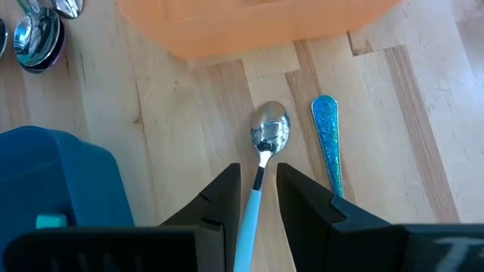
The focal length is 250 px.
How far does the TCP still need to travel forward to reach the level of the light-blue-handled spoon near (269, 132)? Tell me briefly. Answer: 8.1 cm from the fingertips.
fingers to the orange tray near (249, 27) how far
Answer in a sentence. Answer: It's 9.8 cm.
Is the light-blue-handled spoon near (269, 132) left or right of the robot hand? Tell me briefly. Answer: From what I can see, right.
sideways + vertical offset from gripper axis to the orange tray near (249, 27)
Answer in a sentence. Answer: It's 0.5 cm left and 6.5 cm up in the gripper's frame.
